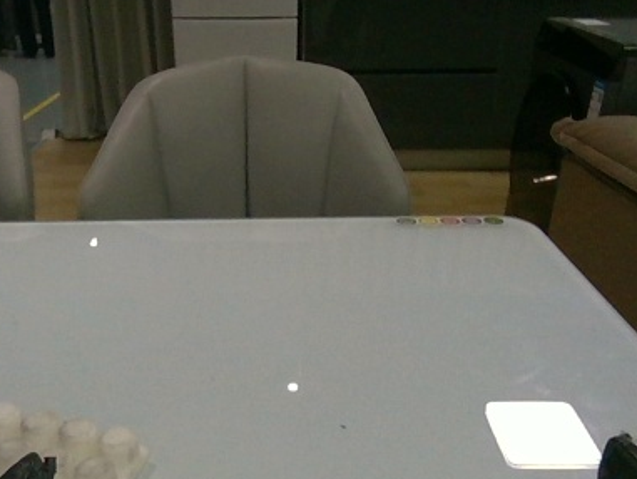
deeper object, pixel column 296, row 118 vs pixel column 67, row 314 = pixel column 296, row 118
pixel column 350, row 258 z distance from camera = 31.3 in
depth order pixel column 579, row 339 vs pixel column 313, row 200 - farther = pixel column 313, row 200
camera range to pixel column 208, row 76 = 40.3 in
